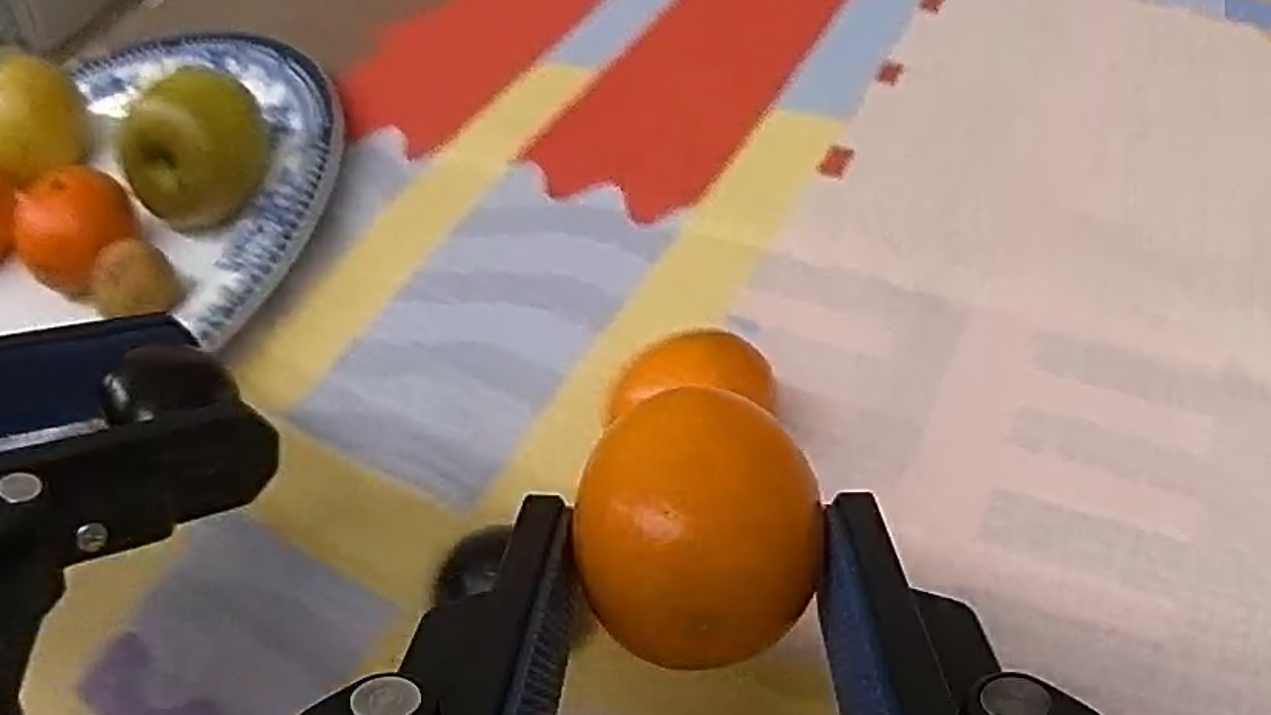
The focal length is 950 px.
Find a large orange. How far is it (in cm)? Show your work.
Location: (703, 357)
Endpoints: (617, 377), (772, 369)
Size in the image = sqrt((772 - 617)**2 + (377 - 369)**2) = 155 px
Physical size ~ 3.1 cm
Depth = focal length * physical size / size in the image = 950 * 3.1 / 155 = 19.0 cm
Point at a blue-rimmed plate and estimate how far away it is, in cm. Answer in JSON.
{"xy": [234, 266], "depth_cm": 24.3}
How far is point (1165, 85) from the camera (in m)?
0.28
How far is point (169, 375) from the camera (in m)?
0.14
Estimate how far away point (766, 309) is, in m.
0.23
